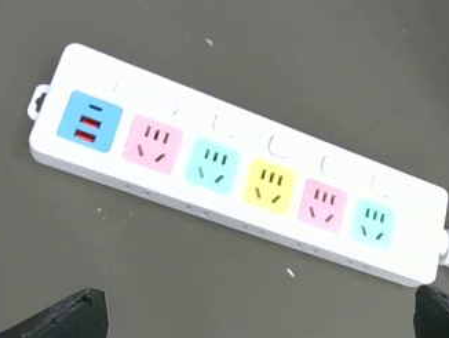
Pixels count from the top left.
* **the white power strip seen at x=117, y=126 offset left or right:** left 9cm
* **the white power strip seen at x=117, y=126 distance to camera:** 35cm
